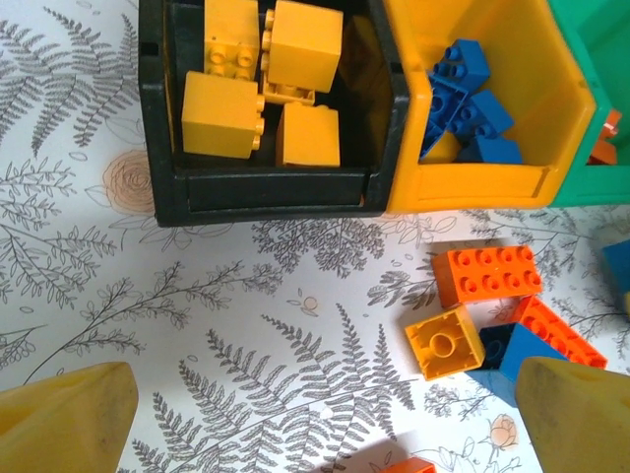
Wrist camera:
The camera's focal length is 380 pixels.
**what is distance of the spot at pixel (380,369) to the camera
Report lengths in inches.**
8.5 inches

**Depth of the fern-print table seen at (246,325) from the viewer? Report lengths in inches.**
8.0 inches

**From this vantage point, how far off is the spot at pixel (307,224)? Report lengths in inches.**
9.2 inches

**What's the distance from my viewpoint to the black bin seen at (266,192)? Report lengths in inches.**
7.5 inches

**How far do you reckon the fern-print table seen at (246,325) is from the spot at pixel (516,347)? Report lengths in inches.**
5.8 inches

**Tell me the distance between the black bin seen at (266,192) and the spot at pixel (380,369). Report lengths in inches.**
4.6 inches

